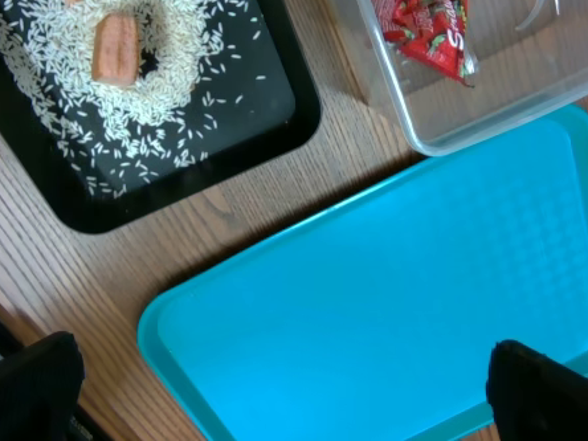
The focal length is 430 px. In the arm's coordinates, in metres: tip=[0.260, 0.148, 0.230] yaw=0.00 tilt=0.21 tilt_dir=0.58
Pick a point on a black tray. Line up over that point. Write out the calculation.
Black tray: at (248, 143)
Going straight down, the gripper lands at: (230, 143)
Offset right in the image ≈ 0.013 m
Offset up in the image ≈ -0.001 m
Image right, in the arm's axes = (cos(yaw), sin(yaw)) = (cos(0.00), sin(0.00)) = (1.000, 0.000)
Image up, in the arm's axes = (-sin(yaw), cos(yaw)) = (0.000, 1.000)
Move = offset right * image right + offset up * image up = 0.013 * (1.000, 0.000) + (-0.001) * (0.000, 1.000) = (0.013, -0.001) m
New position = tip + move = (0.260, 0.148) + (0.013, -0.001) = (0.273, 0.147) m
Length of the move = sqrt(0.013^2 + (-0.001)^2) = 0.013 m
Already lined up (within 0.02 m)? 0.013 < 0.02, so yes
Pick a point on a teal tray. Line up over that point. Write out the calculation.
Teal tray: at (321, 342)
Going straight down, the gripper lands at: (230, 143)
Offset right in the image ≈ 0.075 m
Offset up in the image ≈ -0.185 m
Image right, in the arm's axes = (cos(yaw), sin(yaw)) = (cos(0.00), sin(0.00)) = (1.000, 0.000)
Image up, in the arm's axes = (-sin(yaw), cos(yaw)) = (0.000, 1.000)
Move = offset right * image right + offset up * image up = 0.075 * (1.000, 0.000) + (-0.185) * (0.000, 1.000) = (0.075, -0.185) m
New position = tip + move = (0.260, 0.148) + (0.075, -0.185) = (0.335, -0.037) m
Length of the move = sqrt(0.075^2 + (-0.185)^2) = 0.200 m
Already lined up (within 0.02 m)? 0.200 >= 0.02, so no
